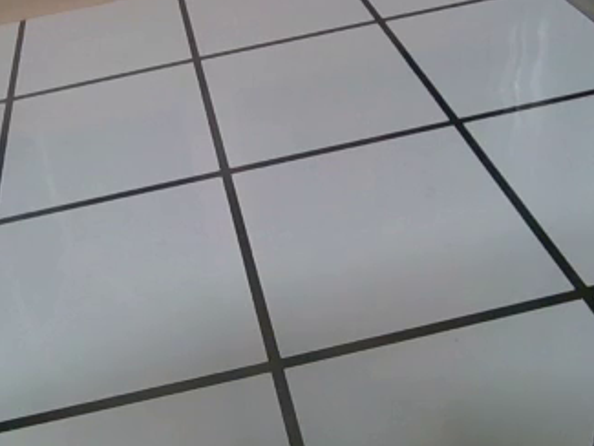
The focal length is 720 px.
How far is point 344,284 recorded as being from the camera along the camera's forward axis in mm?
248

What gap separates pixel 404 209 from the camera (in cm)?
27.3

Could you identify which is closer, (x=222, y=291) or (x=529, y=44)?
(x=222, y=291)

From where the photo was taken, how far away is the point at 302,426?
0.688 feet

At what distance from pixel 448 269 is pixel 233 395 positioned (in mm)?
84

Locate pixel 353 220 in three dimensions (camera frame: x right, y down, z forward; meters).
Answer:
(0.021, -0.001, 0.271)

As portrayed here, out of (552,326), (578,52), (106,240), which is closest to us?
(552,326)

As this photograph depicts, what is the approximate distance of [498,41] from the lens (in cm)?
35.6

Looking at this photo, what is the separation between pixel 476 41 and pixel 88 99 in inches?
7.65

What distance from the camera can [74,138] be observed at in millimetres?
328

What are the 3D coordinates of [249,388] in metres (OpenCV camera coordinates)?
(-0.015, 0.049, 0.220)

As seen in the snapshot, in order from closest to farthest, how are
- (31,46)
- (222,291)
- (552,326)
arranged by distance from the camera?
(552,326) < (222,291) < (31,46)

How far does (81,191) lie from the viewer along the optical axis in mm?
298

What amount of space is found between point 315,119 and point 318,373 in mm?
135

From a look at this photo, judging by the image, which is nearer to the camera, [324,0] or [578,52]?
[578,52]

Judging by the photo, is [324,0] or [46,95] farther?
[324,0]

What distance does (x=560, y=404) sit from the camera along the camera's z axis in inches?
8.23

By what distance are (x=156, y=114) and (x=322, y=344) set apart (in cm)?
15.7

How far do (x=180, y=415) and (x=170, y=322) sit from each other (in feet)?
0.120

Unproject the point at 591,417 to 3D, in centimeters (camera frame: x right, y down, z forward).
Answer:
(7.9, 5.2, 20.6)

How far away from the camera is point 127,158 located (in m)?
0.312

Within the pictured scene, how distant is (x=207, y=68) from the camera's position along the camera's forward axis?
14.32 inches

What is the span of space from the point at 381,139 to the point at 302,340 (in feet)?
0.355
